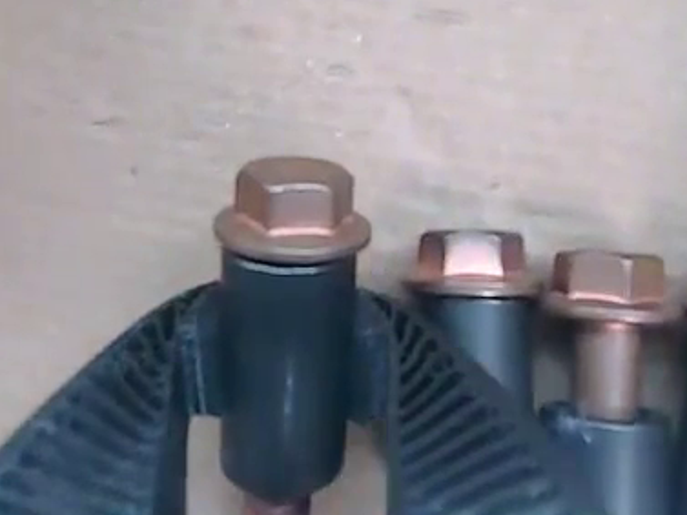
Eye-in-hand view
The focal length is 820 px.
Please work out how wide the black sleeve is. 1.8 cm or so.
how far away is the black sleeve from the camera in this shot 11.1 cm, roughly.
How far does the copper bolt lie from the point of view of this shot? Roughly 11.0 cm.
